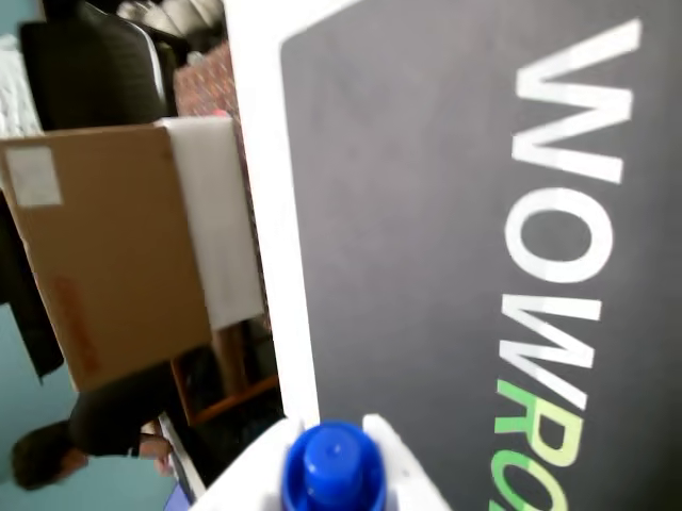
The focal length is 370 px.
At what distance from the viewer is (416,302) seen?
219mm

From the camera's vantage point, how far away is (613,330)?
0.139 m

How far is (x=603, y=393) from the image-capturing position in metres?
0.148

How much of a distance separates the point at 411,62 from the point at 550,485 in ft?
0.708

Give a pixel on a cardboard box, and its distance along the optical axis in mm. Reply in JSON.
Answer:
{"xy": [101, 251], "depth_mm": 576}

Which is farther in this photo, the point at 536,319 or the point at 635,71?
the point at 536,319

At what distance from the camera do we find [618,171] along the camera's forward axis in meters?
0.126

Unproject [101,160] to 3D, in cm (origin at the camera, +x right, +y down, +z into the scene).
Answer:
(-35.1, -14.9, 54.9)

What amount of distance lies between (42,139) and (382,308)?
0.540 meters

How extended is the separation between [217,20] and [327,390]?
128.0cm

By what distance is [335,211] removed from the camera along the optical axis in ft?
0.852

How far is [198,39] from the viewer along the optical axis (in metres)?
1.167

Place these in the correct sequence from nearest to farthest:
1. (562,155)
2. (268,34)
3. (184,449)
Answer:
(562,155) → (268,34) → (184,449)

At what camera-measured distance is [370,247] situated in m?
0.239

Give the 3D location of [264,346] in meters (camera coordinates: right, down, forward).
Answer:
(-0.504, 0.583, 2.512)

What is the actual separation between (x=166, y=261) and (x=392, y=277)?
526 millimetres

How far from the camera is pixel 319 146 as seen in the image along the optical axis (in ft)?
0.835

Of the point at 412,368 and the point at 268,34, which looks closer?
the point at 412,368
